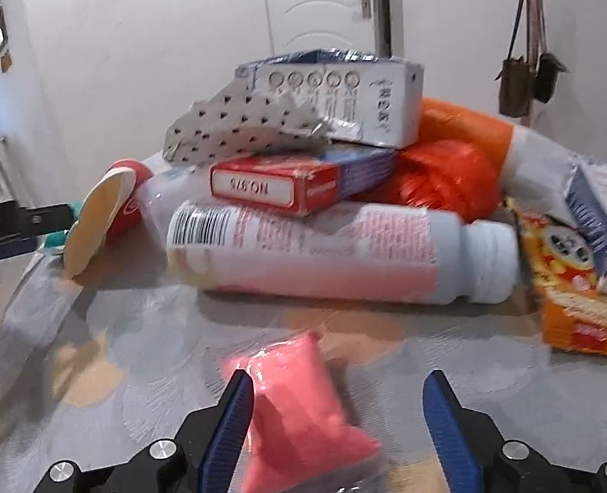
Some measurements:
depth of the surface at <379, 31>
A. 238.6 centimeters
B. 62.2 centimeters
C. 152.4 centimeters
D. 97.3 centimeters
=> C
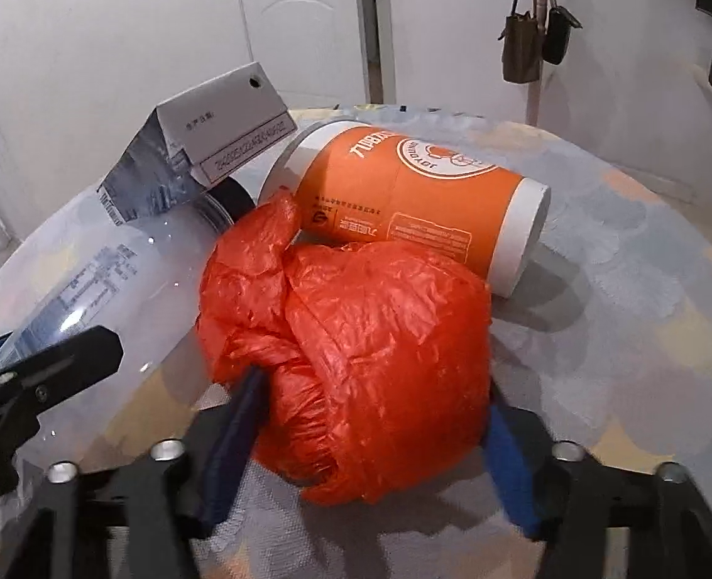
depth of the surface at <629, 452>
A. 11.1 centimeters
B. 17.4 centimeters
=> A
